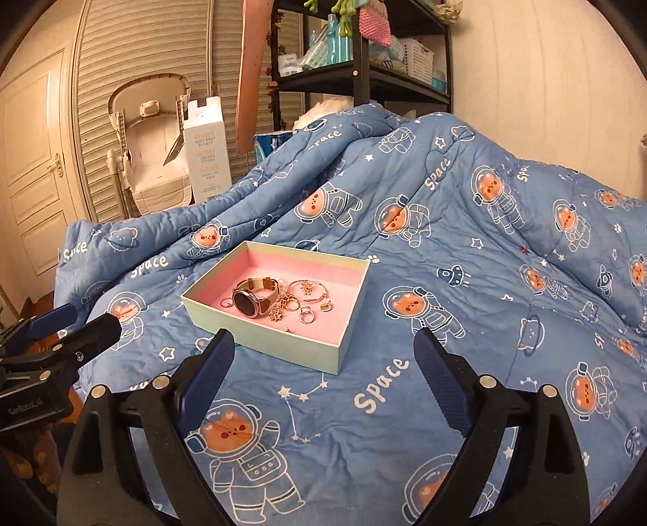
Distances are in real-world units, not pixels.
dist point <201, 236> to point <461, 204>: 47 cm
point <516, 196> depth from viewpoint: 35 cm
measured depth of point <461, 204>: 40 cm
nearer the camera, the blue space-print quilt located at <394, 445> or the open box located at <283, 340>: The blue space-print quilt
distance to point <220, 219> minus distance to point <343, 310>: 10 cm
